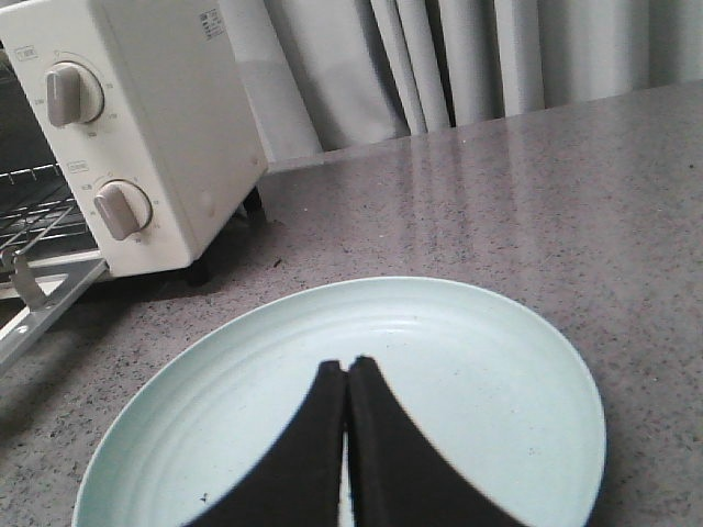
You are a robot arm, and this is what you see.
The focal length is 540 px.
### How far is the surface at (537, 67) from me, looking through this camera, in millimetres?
634

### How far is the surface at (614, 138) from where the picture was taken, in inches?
19.8

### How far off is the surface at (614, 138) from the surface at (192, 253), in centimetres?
39.0

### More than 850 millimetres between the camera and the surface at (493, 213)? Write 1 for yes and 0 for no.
0

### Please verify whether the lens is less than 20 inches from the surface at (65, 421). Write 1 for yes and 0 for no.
1

